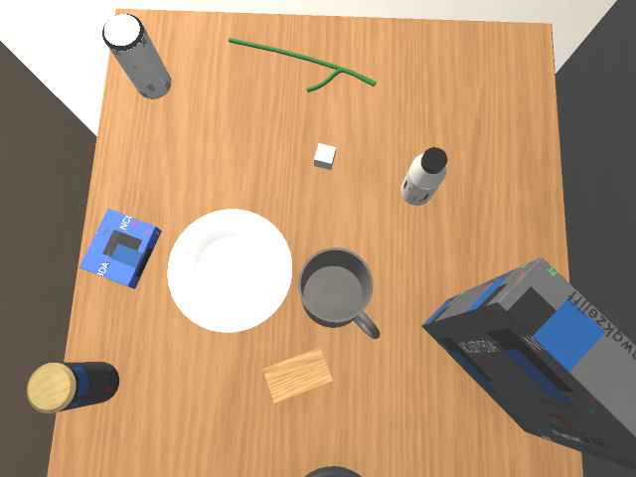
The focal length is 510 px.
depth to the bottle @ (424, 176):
64.3 cm
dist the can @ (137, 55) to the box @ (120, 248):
25.6 cm
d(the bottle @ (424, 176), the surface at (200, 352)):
37.6 cm
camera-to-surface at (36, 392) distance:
55.2 cm
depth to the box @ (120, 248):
69.6 cm
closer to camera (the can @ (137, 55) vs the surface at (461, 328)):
The surface at (461, 328)
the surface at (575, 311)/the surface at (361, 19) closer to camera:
The surface at (575, 311)
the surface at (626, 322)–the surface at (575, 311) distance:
38.9 cm
